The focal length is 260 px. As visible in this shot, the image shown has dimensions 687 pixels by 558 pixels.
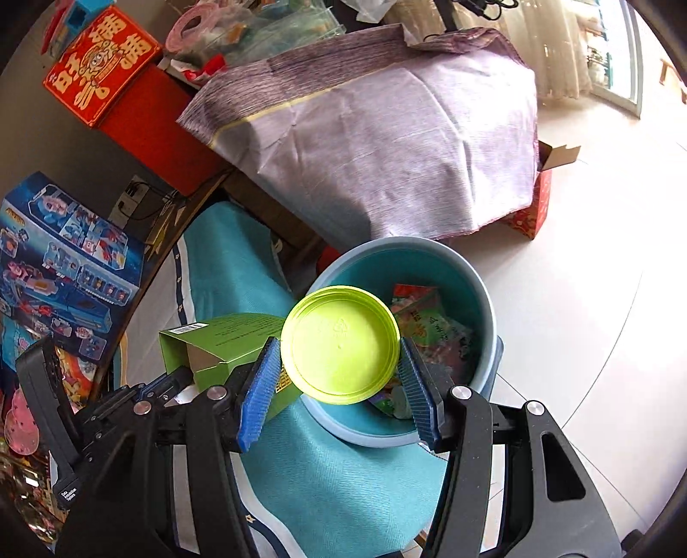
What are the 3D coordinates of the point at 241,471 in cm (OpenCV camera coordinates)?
(-10.4, 20.8, 21.0)

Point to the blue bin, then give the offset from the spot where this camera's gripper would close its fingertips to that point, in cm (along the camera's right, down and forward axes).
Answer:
[480, 292], offset (13.2, -2.1, 9.6)

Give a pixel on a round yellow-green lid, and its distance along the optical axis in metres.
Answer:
(341, 343), 0.121 metres

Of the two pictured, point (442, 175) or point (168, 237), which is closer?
point (442, 175)

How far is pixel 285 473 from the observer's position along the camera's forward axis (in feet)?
0.619

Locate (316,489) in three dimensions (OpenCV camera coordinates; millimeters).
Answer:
(-20, 186, 175)

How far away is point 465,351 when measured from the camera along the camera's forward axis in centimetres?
30.0

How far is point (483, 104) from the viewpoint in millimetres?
286

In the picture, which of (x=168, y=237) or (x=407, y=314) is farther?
(x=168, y=237)

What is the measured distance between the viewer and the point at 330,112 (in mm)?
403

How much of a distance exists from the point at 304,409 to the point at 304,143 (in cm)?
41.3

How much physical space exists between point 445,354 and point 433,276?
9.9cm

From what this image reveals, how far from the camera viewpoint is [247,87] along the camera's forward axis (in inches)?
14.87

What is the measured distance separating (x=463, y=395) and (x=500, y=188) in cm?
39.8

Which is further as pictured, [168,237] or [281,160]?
[168,237]

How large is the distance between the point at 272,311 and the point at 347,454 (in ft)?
0.691

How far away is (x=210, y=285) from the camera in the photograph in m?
0.379

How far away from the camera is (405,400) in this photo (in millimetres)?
323

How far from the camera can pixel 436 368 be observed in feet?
0.283
